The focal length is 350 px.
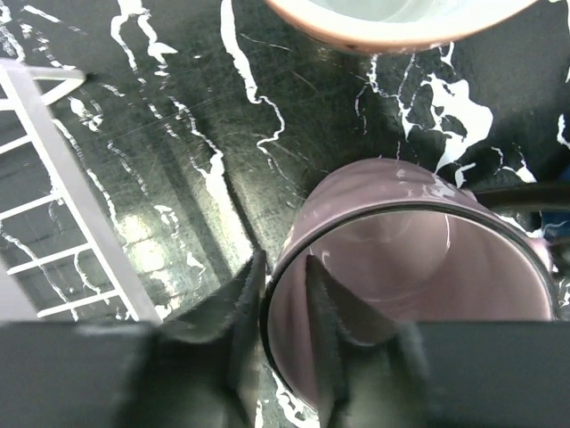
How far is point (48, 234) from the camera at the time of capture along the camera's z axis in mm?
216

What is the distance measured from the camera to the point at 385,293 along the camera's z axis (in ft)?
0.59

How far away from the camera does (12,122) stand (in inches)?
7.61

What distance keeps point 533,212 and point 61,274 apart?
27.9cm

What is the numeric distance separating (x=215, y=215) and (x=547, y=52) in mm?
176

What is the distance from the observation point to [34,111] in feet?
0.45

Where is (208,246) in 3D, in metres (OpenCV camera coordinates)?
(-0.047, 0.017, 0.204)

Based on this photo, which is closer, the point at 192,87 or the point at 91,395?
the point at 91,395

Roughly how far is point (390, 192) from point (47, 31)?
187 mm

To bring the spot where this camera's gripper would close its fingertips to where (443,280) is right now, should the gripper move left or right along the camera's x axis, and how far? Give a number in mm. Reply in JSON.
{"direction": "right", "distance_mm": 74}

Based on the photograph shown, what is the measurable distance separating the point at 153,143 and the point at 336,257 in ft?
0.38

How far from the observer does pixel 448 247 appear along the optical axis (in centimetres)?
16.9

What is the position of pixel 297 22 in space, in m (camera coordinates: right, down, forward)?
(0.002, -0.040, 0.071)

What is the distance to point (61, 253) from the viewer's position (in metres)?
0.22

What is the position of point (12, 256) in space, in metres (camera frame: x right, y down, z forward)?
(-0.181, 0.025, 0.226)

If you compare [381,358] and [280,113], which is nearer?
[381,358]

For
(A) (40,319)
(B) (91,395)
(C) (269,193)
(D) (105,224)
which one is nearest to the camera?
(B) (91,395)

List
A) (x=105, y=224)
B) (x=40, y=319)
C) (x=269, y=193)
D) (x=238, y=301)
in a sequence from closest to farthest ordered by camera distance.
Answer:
(x=238, y=301), (x=105, y=224), (x=269, y=193), (x=40, y=319)

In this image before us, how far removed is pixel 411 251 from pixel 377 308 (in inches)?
3.81

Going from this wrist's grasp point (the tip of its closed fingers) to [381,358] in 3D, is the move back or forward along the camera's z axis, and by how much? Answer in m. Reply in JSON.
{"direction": "back", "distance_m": 0.096}

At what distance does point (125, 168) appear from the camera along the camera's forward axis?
0.638 feet

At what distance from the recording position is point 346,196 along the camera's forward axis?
12.2cm

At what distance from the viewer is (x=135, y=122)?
185 mm

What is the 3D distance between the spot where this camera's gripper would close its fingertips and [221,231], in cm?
6.4

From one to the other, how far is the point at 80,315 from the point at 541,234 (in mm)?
284

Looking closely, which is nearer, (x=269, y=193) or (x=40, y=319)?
(x=269, y=193)

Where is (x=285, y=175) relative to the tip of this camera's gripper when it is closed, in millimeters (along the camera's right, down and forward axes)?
(0, -42, 35)
